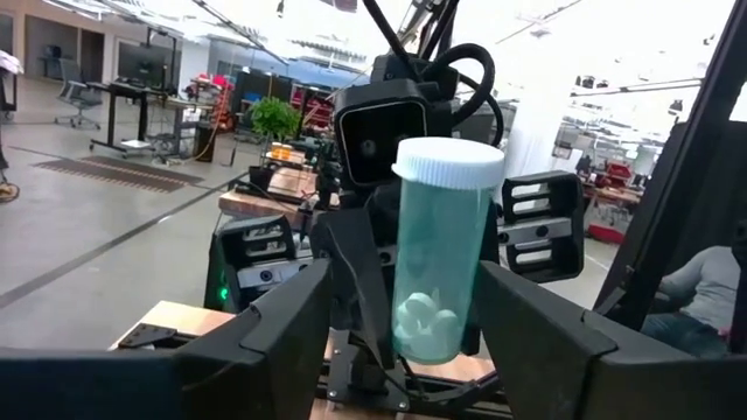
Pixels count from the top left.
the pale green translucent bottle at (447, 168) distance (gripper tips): 3.4 cm.
